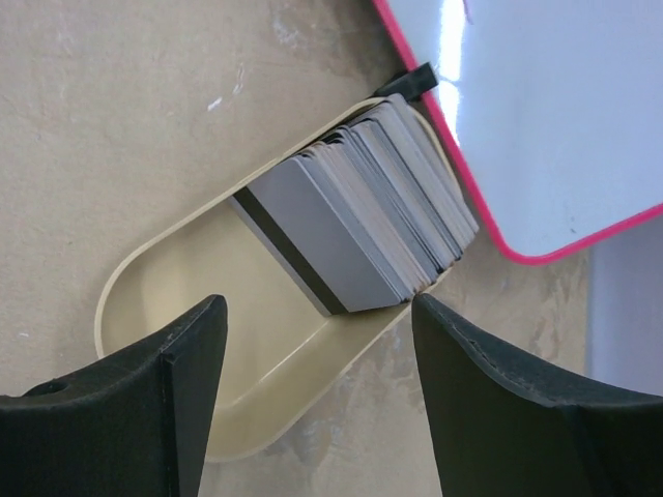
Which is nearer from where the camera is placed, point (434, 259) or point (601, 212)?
point (434, 259)

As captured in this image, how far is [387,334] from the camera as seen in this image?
279 mm

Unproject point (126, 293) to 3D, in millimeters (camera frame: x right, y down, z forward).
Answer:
(-93, 21, 203)

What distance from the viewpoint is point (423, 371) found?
135 mm

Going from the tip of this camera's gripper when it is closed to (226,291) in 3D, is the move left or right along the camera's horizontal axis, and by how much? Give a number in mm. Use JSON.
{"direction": "left", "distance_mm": 48}

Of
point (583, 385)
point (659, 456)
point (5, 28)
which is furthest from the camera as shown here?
point (5, 28)

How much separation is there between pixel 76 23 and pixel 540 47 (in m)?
0.221

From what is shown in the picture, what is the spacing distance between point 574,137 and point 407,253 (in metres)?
0.117

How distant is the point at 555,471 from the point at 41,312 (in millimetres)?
199

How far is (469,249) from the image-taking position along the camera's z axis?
0.313m

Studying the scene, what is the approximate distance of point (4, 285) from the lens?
0.590 feet

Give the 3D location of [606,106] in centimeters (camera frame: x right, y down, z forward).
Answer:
(14.3, -7.4, 23.6)

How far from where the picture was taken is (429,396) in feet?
0.415

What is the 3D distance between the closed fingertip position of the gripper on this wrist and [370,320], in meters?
0.090

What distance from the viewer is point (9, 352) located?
0.594ft

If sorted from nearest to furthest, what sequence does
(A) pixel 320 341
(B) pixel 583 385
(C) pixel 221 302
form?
(B) pixel 583 385 → (C) pixel 221 302 → (A) pixel 320 341

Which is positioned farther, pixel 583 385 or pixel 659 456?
pixel 583 385

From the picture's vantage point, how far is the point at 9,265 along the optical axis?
0.181 metres

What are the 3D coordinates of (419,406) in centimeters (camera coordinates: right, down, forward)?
(5.7, 10.3, 29.3)

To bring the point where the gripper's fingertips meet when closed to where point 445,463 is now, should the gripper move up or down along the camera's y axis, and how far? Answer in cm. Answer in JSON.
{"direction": "down", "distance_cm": 3.5}

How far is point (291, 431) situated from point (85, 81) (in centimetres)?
20.1

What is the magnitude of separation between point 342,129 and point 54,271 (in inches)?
5.43

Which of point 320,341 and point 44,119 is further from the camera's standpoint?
point 320,341

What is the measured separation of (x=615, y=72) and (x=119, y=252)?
0.851ft

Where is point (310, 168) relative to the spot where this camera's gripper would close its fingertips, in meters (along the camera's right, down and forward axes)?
(-0.005, -0.051, 0.038)

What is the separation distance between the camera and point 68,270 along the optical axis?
0.628 feet

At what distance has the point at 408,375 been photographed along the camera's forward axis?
0.288 meters
